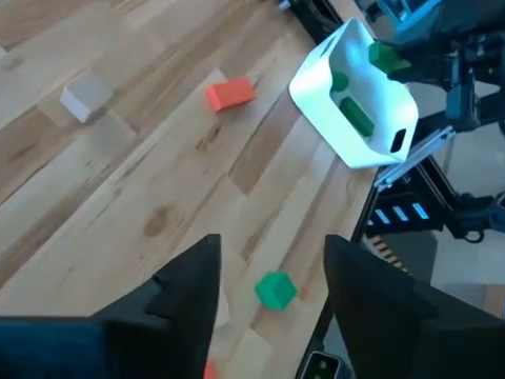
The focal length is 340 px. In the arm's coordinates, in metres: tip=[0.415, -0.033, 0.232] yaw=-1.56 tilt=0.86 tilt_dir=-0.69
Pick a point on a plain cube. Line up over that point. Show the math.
Plain cube: at (87, 93)
Spot straight below the gripper: (94, 274)
Error right in the image ≈ -0.030 m
Error up in the image ≈ 0.154 m
Image right, in the arm's axes = (cos(yaw), sin(yaw)) = (cos(-1.56), sin(-1.56)) = (0.011, -1.000)
Image up, in the arm's axes = (-sin(yaw), cos(yaw)) = (1.000, 0.011)
Move = error right * image right + error up * image up = -0.030 * (0.011, -1.000) + 0.154 * (1.000, 0.011) = (0.154, 0.032) m
Goal = tip + move = (0.415, -0.033) + (0.154, 0.032) = (0.569, -0.001) m
Length of the move = sqrt(0.154^2 + 0.032^2) = 0.157 m
Already lined up (within 0.02 m)? 0.157 >= 0.02, so no
